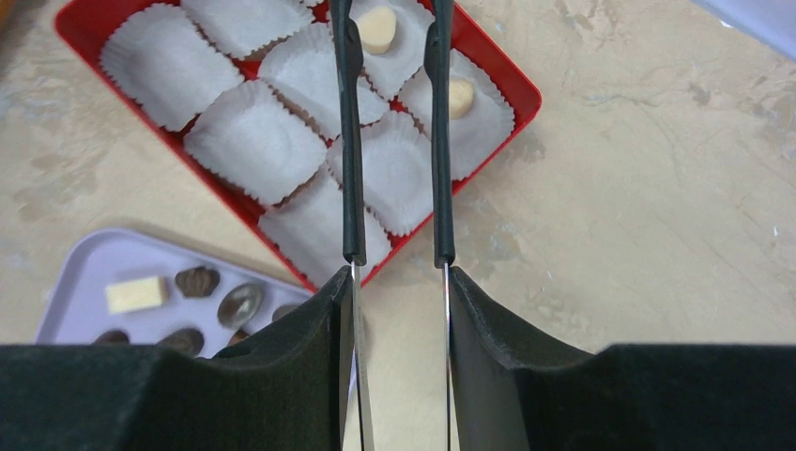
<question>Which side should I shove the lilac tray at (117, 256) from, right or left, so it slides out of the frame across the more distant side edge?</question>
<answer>left</answer>
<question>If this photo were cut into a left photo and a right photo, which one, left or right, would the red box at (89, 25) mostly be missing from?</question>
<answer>right</answer>
